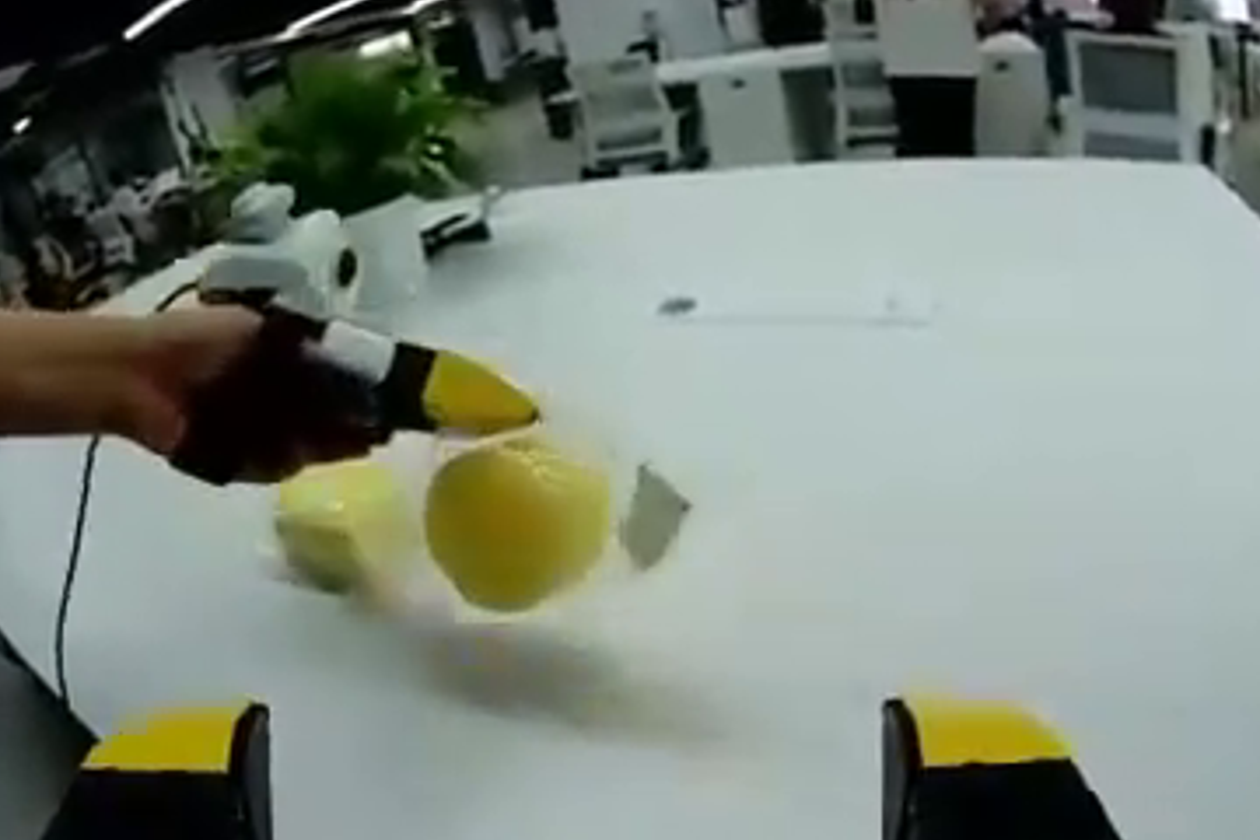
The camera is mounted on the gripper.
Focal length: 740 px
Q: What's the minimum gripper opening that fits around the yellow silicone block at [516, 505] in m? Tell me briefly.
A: Approximately 0.084 meters.
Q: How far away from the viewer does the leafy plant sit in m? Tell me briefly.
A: The leafy plant sits about 0.848 meters away.
